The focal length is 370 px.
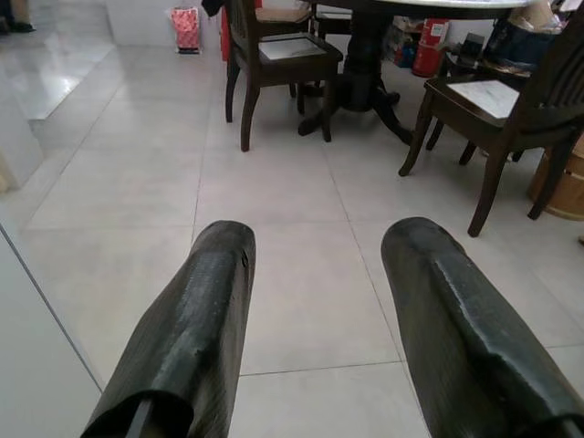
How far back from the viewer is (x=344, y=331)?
38.68 inches

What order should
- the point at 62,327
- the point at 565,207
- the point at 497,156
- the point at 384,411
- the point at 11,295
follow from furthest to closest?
the point at 565,207, the point at 497,156, the point at 384,411, the point at 62,327, the point at 11,295

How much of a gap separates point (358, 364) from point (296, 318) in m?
0.197

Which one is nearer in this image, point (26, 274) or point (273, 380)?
point (26, 274)

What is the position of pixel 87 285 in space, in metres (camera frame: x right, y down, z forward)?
(-0.570, 0.181, 1.015)

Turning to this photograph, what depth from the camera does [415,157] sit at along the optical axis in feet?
4.781

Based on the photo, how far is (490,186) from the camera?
1174 mm

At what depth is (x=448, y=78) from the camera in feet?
4.434

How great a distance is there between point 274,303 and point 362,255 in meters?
0.333

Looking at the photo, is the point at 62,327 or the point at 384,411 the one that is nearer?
the point at 62,327

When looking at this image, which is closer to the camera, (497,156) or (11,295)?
(11,295)

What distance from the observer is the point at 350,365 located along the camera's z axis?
92.2 centimetres

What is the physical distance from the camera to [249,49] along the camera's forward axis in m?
1.333

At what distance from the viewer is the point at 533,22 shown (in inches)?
54.11

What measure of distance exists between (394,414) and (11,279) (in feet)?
2.606

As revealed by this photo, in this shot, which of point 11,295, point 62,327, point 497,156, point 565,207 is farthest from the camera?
point 565,207

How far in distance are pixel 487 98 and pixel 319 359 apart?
1.020 m

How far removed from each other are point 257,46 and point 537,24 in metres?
1.046

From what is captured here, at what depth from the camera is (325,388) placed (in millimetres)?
879

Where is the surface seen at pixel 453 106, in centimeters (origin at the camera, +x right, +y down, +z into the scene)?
(52.1, -37.3, 121.8)

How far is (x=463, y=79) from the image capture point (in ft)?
4.481

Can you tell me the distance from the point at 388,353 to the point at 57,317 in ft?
2.425

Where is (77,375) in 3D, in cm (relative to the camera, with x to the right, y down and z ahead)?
(-37.5, 26.9, 63.6)
